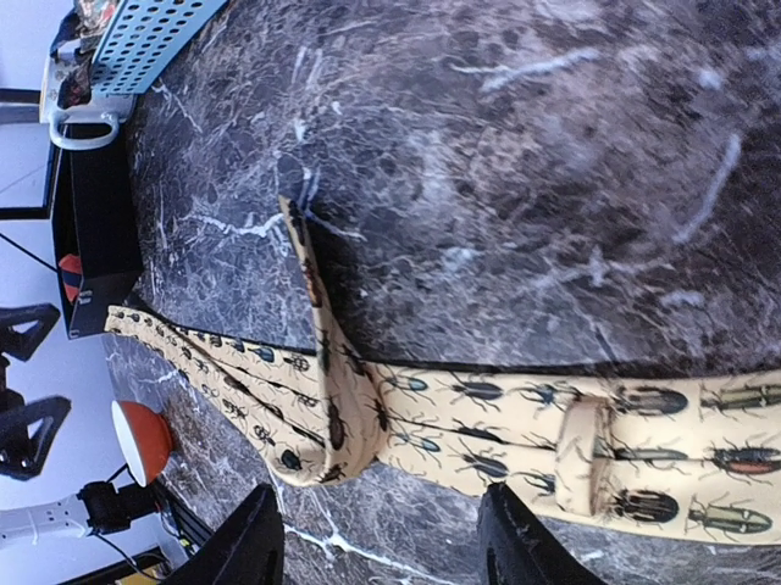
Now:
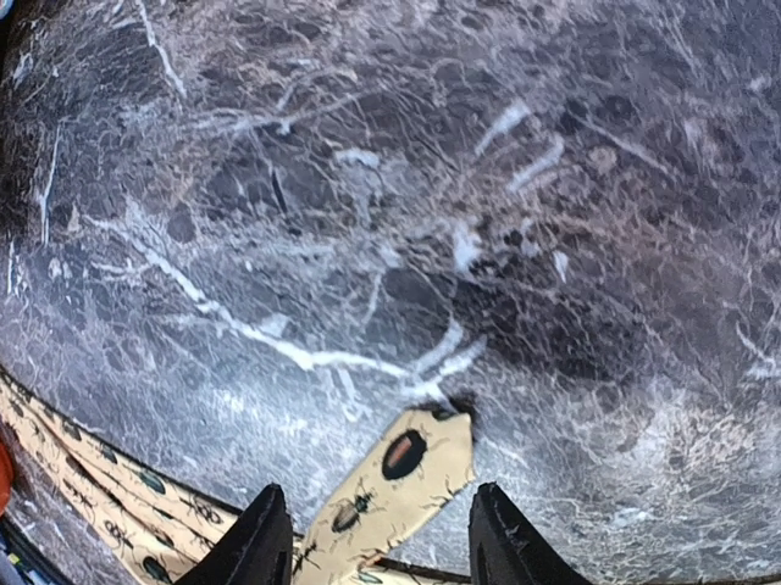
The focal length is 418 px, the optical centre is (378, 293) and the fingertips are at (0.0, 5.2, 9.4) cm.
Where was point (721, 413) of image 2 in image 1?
[479, 131]
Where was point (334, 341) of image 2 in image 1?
[269, 212]
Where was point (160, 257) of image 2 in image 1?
[208, 217]
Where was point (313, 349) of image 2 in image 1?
[263, 222]
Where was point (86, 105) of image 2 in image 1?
[168, 162]
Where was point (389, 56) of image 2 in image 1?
[258, 65]
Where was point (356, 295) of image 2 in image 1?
[271, 181]
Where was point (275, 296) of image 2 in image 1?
[247, 204]
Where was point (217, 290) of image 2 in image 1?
[229, 218]
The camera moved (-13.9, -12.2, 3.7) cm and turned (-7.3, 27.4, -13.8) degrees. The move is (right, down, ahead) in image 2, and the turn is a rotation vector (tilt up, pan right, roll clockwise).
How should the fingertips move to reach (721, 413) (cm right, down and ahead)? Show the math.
Same point in image 1: (479, 131)
Lens distortion: too large to triangulate
Depth by eye ≈ 11.0 cm
Right of the camera ≈ 12.2 cm
Down from the camera ≈ 4.3 cm
Offset = (right, down, depth) - fingertips = (12.2, 4.3, 11.0) - (0.0, 5.2, 9.4) = (12.2, -0.9, 1.6) cm
Would the fingertips close on that exact spot? no
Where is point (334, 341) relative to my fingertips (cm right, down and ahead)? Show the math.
Same point in image 1: (269, 212)
Lens distortion: small
With the camera's turn undone = (269, 212) rotated by (7.3, -27.4, 13.8) degrees = (34, 60)
Shift in x = 34 - 334 = -300 px
Pixels from centre = 34 - 378 = -344 px
Depth = (focal length * move right - pixels from centre * move ahead) / shift = (418 * (-13.9) - (-344) * 3.7) / (-300) = (-5810.2 - (-1272.8)) / (-300) = -4537.4 / (-300) = 15.1 cm
Right of the camera = (x - centre x) * depth / focal length = (334 - 378) * 15.1 / 418 = -1.6 cm
Down from the camera = (y - centre y) * depth / focal length = (341 - 293) * 15.1 / 418 = 1.7 cm
Offset = (right, down, depth) - fingertips = (-1.6, 1.7, 15.1) - (0.0, 5.2, 9.4) = (-1.6, -3.5, 5.7) cm
Would the fingertips close on that exact spot? no
